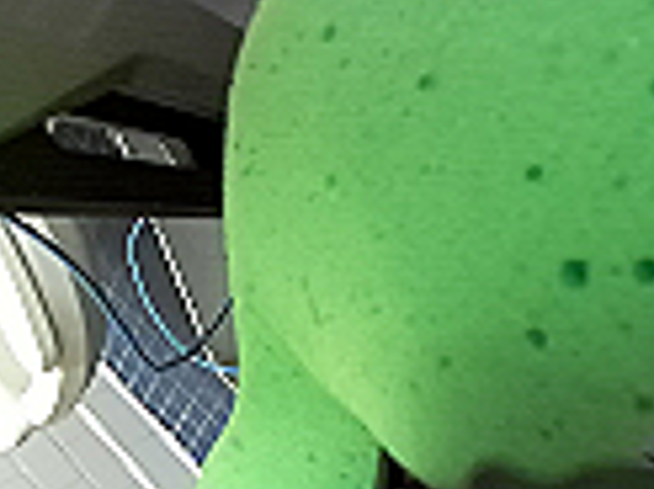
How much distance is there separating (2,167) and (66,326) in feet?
1.53

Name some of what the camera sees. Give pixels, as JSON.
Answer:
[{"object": "sponge", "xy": [507, 236]}]

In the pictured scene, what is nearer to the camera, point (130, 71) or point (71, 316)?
point (130, 71)

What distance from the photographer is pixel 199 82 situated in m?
0.17

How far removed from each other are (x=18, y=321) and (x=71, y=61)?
1.624ft

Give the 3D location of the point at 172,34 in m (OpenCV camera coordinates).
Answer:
(-0.049, -0.067, 0.150)

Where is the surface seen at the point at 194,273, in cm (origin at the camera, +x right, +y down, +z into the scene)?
(-14.9, 3.3, 52.9)

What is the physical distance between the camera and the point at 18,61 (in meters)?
0.11

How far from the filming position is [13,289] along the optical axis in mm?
499

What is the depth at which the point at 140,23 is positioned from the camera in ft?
0.46

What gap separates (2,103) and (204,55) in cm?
6.9

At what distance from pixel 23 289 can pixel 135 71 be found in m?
0.45

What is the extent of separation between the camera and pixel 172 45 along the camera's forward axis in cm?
15.1

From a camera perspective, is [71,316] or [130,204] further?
[71,316]

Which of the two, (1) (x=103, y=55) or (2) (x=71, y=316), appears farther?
(2) (x=71, y=316)

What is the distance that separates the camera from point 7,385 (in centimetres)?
60.6

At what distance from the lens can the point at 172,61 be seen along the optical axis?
0.15 metres

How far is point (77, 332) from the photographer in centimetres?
52.7
